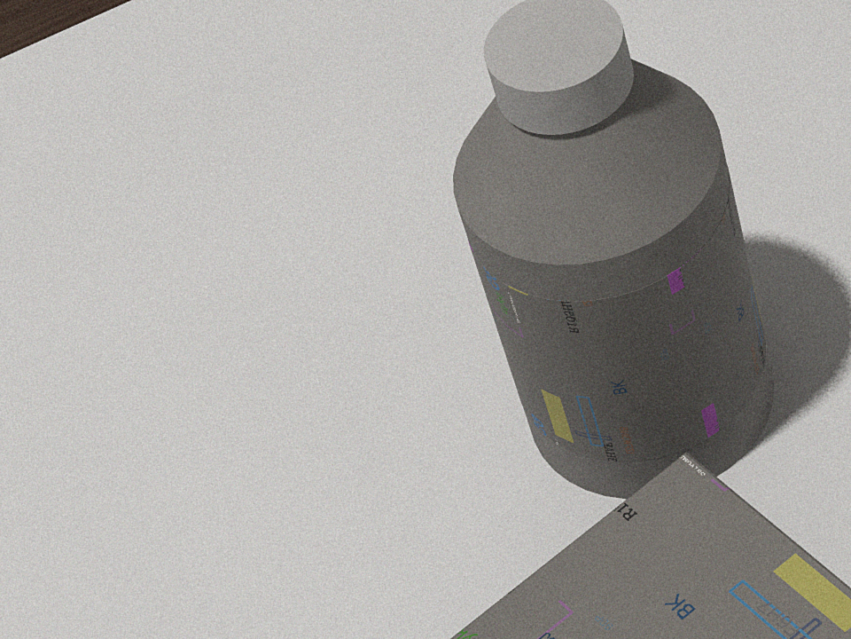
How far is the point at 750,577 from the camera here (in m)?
0.60

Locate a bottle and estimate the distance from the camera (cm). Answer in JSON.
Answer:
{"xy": [611, 253], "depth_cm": 59.5}

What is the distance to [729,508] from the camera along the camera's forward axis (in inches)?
24.29

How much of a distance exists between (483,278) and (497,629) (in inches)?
3.10

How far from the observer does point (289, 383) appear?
70.9 cm

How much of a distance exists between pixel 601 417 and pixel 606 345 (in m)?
0.03

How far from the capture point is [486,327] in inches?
27.77

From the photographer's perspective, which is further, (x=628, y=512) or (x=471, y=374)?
(x=471, y=374)

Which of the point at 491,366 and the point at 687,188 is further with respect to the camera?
the point at 491,366

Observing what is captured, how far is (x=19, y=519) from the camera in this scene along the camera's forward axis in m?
0.70

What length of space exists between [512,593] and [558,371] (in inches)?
2.03

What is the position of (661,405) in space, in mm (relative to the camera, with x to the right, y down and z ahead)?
(54, 19, 634)

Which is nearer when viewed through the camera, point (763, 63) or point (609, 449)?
point (609, 449)

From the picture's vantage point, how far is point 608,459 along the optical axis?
65.0 centimetres

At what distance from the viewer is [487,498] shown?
0.67 metres

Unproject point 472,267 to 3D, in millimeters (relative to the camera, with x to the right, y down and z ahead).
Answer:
(12, -13, 720)

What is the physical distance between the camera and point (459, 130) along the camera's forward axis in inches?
29.66

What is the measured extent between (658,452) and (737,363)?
28mm
